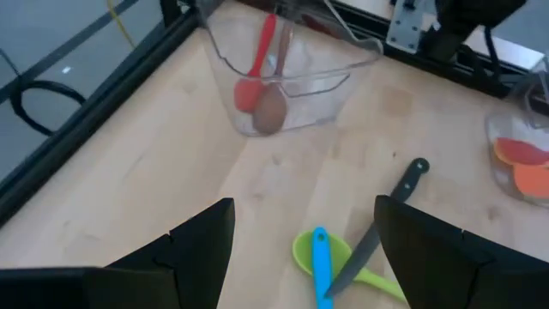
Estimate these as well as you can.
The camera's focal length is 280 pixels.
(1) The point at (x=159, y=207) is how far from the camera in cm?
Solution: 27.9 centimeters
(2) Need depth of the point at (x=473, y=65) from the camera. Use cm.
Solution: 43.4 centimeters
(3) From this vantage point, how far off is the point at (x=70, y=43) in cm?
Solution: 154.1 centimeters
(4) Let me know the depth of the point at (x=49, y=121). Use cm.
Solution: 121.1 centimeters
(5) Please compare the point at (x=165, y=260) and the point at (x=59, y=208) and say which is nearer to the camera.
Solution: The point at (x=165, y=260)
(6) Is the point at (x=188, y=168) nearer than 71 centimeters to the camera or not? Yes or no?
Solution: Yes
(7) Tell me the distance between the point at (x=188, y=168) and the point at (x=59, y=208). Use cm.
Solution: 12.5 centimeters
